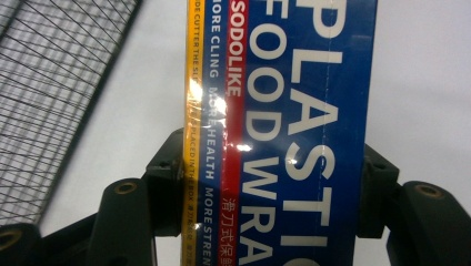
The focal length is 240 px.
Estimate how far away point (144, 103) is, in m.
0.24
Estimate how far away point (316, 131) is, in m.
0.06
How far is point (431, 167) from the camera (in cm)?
21.0
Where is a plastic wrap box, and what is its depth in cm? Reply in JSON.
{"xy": [278, 133], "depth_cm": 6.1}
